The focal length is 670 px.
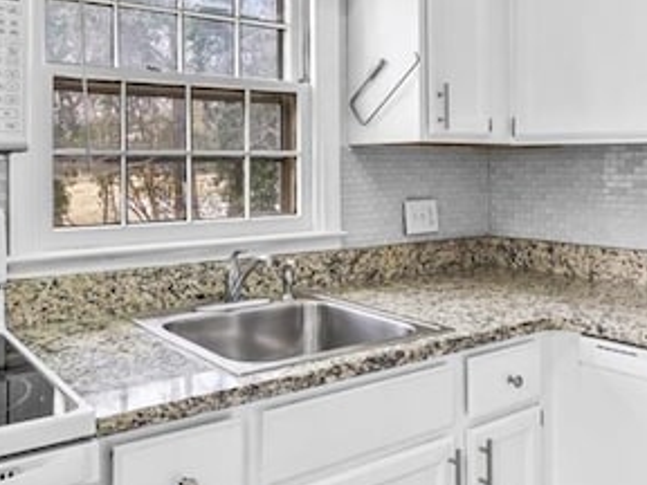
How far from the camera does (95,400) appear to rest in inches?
44.2

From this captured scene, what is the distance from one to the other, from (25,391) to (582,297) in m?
1.69

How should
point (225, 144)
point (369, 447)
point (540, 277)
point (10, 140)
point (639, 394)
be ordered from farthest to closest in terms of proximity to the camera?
1. point (540, 277)
2. point (225, 144)
3. point (639, 394)
4. point (369, 447)
5. point (10, 140)

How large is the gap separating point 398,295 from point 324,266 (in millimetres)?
255

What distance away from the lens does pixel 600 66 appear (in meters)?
2.16

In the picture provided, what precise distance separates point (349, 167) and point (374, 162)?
0.39ft

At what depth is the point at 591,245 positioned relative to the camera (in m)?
2.56

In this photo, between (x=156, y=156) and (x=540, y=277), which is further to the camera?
(x=540, y=277)

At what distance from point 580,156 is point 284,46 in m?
1.13

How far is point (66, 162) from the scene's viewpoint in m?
1.73

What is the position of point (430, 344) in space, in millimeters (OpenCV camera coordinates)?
(226, 226, 1586)

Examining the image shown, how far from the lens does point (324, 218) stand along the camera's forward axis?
2278 millimetres

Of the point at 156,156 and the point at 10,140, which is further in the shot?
the point at 156,156

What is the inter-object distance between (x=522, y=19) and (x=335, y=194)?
0.83 meters

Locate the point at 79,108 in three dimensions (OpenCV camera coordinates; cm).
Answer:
(-67, -37, 174)

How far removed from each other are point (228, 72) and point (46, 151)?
2.22 feet

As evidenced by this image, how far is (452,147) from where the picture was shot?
8.72 feet

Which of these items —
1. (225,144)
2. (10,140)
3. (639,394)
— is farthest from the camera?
(225,144)

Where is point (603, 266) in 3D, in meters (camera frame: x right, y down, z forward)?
(0.93, 0.07, 2.52)

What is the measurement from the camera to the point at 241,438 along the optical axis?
50.3 inches

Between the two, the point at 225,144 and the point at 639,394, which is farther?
the point at 225,144

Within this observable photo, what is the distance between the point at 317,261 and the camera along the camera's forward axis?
7.27ft

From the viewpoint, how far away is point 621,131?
2.13 meters
